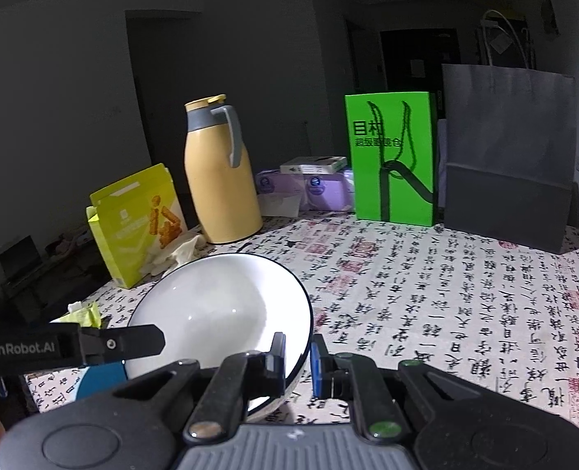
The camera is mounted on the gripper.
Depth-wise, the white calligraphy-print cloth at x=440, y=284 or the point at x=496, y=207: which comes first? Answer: The white calligraphy-print cloth at x=440, y=284, I think.
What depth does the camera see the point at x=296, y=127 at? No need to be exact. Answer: 290 centimetres, roughly.
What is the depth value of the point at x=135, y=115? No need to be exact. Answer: 249 centimetres or so.
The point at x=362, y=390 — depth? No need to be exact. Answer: I'd say 7 centimetres.
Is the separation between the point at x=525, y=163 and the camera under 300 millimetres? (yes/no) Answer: No.
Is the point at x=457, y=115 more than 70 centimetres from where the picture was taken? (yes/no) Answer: No.
